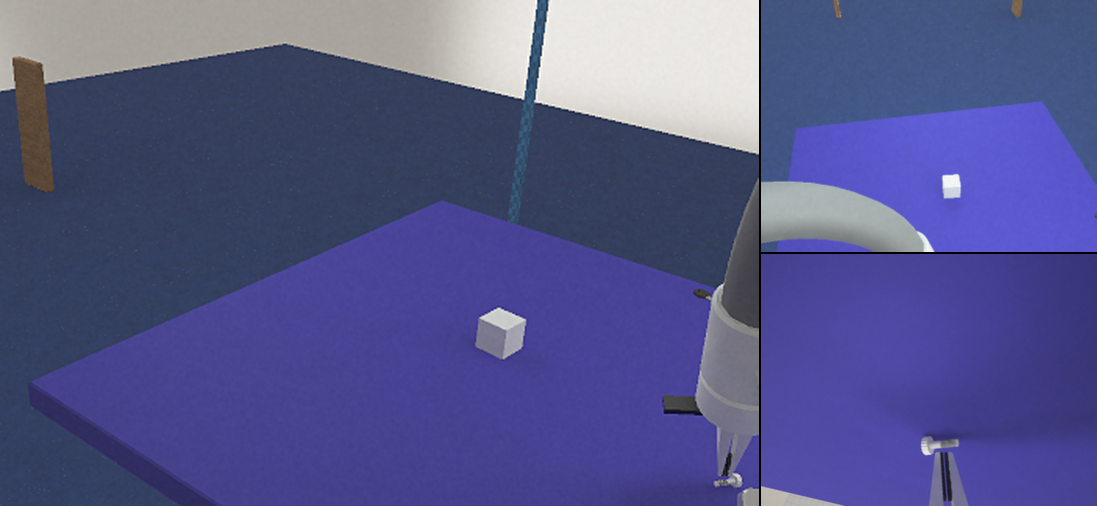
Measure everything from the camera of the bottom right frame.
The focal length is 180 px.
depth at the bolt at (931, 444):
12.5cm
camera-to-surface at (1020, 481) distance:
17.0cm
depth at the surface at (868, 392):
10.4cm
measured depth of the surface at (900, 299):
6.4cm
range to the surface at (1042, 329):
6.5cm
